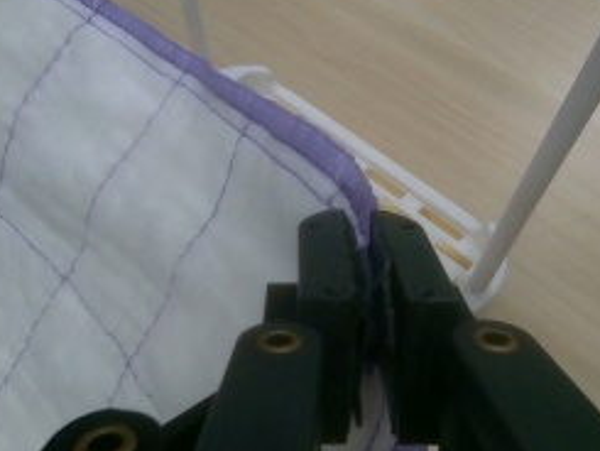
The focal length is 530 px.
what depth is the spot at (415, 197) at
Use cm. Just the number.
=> 23.6
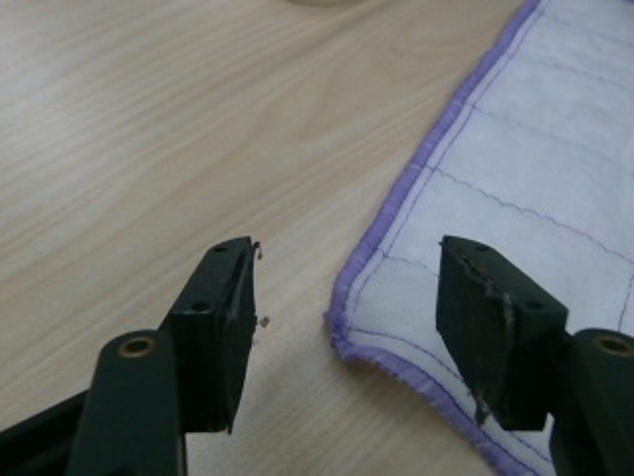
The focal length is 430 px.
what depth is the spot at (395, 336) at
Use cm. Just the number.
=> 13.8
